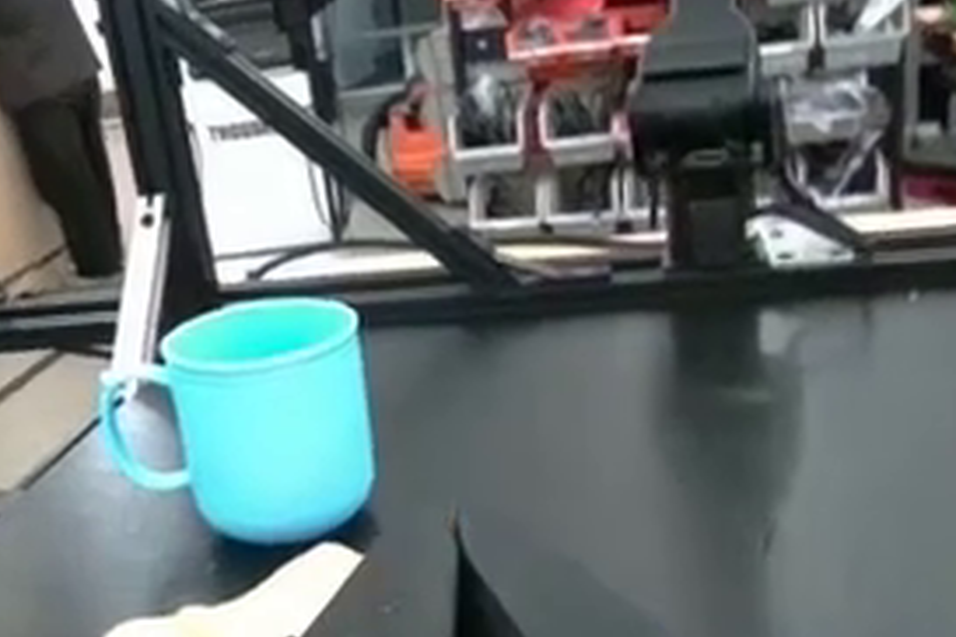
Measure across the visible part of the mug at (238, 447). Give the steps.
Physical size ≈ 10.9 cm
Edge pixels: (221, 309), (250, 541)
Size in pixels = √((250 - 221)² + (541 - 309)²) = 234 px
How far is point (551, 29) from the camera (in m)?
2.545
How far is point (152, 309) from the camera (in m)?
0.795
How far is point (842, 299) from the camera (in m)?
0.705
